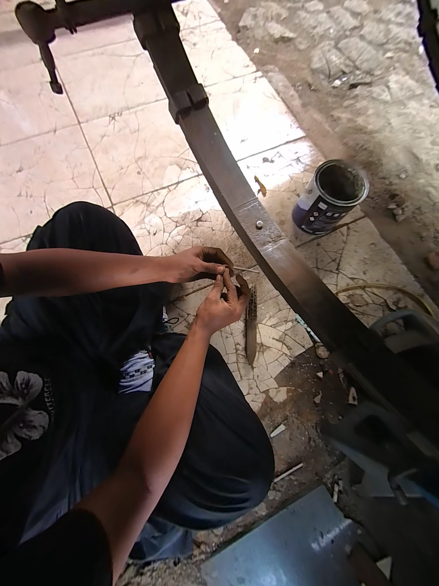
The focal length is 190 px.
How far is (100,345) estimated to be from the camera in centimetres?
39.3

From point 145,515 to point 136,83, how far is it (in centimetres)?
122.8

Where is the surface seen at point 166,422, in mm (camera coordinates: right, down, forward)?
(-86, 211, 308)

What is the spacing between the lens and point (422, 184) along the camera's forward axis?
649mm

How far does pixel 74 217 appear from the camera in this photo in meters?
0.39

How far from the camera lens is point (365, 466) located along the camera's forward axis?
417mm

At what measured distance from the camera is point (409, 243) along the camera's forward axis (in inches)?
23.99

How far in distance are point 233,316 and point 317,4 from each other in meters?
1.47

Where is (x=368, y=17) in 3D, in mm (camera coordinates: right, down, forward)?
(664, -1225, 842)

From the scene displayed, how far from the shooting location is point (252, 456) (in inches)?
12.21

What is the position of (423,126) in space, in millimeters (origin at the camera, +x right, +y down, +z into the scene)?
(789, -646, 732)

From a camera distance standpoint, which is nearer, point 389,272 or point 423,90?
point 389,272

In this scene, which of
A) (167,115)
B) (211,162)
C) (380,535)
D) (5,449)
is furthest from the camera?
(167,115)

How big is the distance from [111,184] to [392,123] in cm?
106.5

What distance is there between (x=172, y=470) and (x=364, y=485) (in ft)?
1.58

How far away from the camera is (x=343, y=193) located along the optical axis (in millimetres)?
575

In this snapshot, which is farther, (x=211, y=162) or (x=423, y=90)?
(x=423, y=90)

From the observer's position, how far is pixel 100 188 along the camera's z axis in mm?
641

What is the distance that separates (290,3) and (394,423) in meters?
1.64

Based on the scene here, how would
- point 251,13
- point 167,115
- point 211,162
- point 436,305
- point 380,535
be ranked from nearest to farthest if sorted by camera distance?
point 211,162 < point 380,535 < point 436,305 < point 167,115 < point 251,13

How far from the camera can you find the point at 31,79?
0.71 metres

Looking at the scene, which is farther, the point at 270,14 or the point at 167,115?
the point at 270,14

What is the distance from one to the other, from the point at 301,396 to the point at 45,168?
1.09 m
